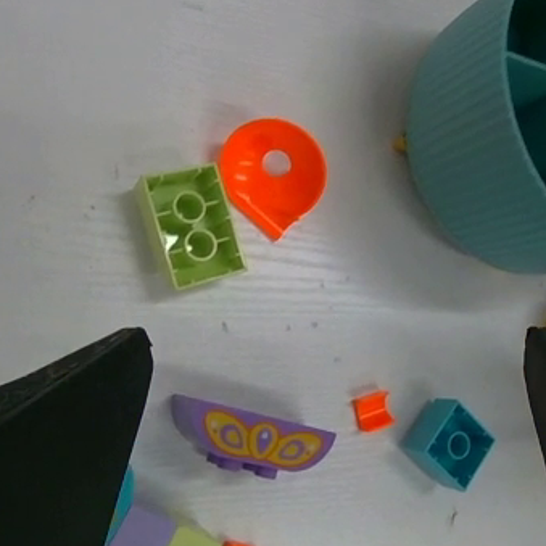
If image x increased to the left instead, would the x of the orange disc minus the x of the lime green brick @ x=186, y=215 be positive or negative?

negative

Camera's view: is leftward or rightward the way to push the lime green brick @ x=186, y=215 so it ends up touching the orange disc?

rightward

